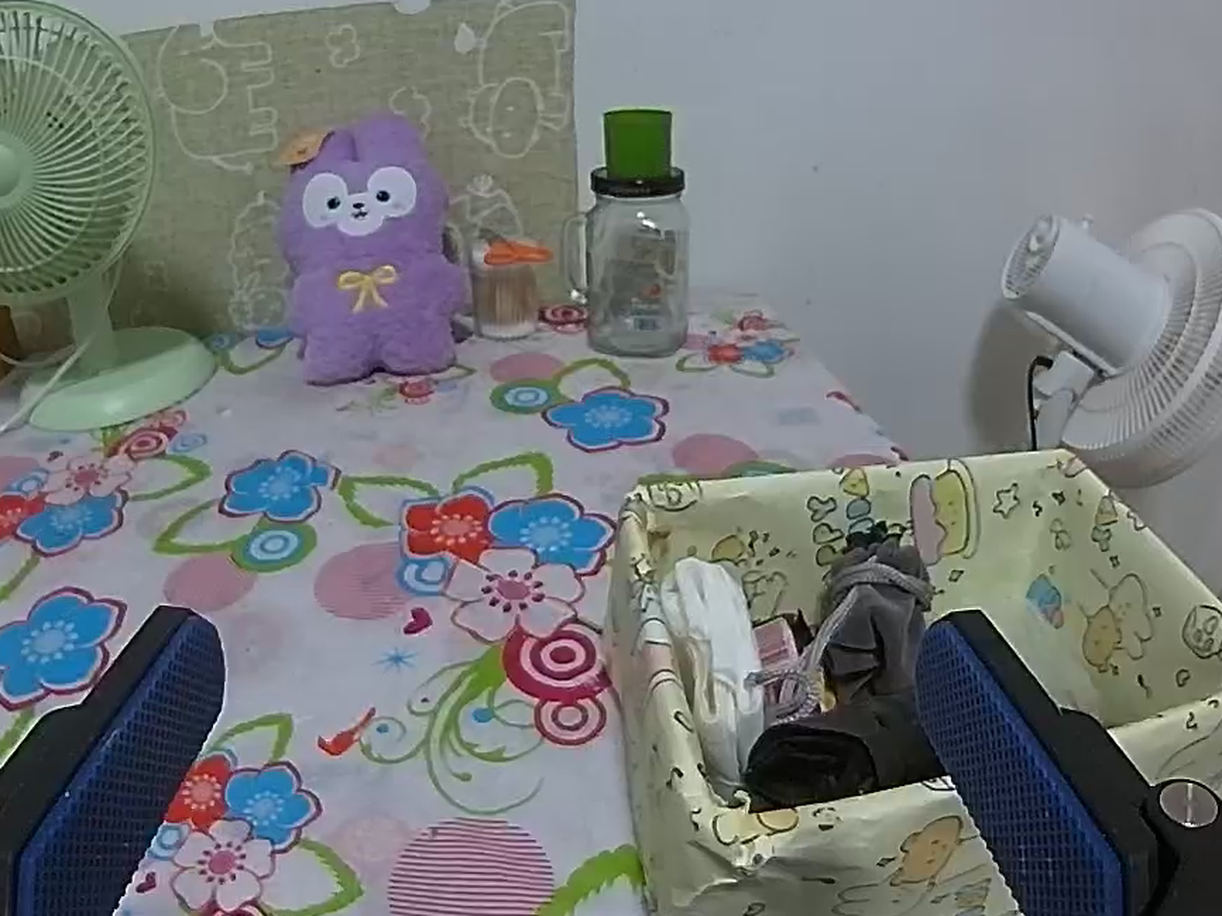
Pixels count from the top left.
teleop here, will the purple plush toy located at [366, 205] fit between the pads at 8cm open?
No.
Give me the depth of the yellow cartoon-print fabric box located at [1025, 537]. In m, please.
0.331
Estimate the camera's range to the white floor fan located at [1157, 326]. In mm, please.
677
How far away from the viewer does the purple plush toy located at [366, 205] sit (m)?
0.654
